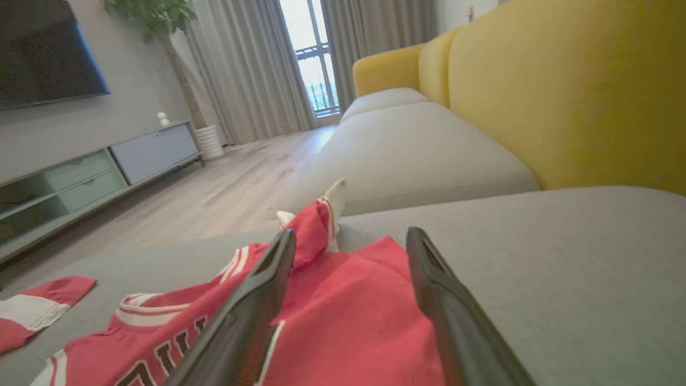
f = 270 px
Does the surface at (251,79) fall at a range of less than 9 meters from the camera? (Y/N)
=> Y
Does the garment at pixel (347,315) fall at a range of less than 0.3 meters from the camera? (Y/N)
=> Y
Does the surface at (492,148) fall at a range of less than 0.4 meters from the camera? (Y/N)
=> N
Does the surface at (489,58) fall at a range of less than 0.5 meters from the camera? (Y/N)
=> N
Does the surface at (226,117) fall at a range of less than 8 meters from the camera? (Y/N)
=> Y
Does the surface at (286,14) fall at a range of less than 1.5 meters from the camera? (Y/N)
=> N
